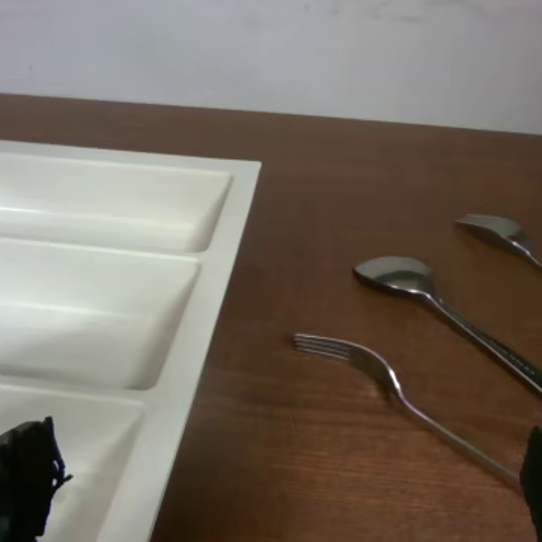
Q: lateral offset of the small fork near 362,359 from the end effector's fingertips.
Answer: 46 mm to the right.
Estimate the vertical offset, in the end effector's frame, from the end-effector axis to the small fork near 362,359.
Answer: You'd move 106 mm down.
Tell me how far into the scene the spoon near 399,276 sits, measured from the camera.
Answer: It's roughly 351 mm from the lens.
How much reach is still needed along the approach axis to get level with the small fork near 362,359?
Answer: 182 mm forward.
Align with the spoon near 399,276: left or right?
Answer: I'd say right.
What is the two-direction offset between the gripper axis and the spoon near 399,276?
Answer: The gripper should go 80 mm to the right and 79 mm down.
